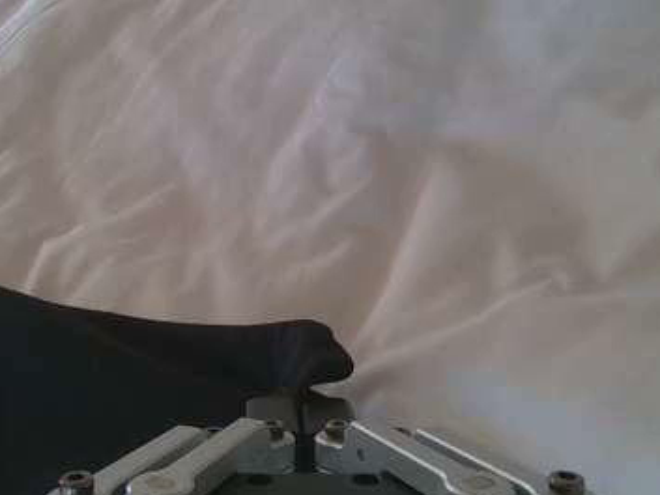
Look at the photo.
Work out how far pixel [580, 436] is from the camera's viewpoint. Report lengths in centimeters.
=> 18.7 centimetres
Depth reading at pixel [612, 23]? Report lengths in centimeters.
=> 33.1 centimetres
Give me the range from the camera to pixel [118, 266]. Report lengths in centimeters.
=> 33.1 centimetres
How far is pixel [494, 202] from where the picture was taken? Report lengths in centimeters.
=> 28.4 centimetres
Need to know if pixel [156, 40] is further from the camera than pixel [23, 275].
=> yes
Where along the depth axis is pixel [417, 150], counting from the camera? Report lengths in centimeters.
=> 32.2 centimetres
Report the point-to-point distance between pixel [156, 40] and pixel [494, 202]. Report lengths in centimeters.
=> 30.1 centimetres
